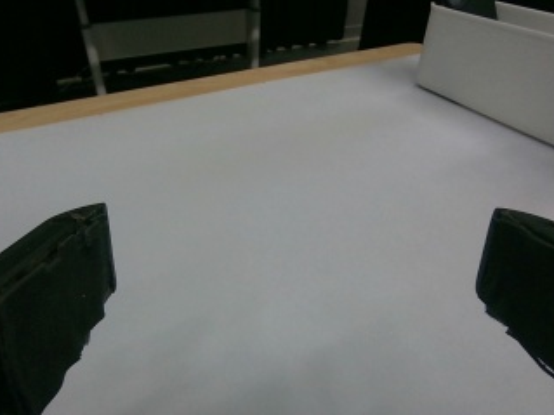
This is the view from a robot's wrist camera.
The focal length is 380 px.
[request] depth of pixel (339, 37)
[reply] 256.3 cm.
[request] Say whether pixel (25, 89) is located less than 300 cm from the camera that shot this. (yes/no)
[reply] Yes.
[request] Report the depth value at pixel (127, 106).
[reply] 43.5 cm.
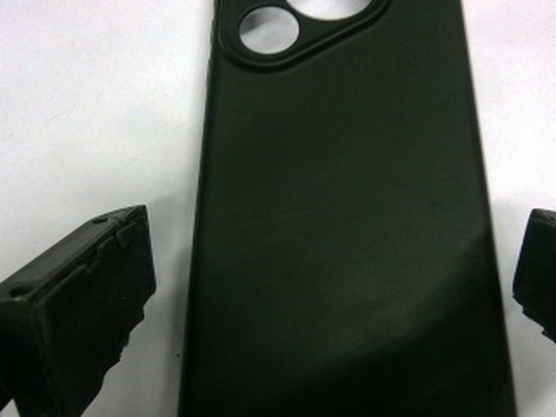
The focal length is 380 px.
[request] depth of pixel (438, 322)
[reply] 8.2 cm.
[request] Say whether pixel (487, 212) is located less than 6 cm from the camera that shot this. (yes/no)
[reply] No.
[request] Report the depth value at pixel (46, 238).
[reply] 10.7 cm.
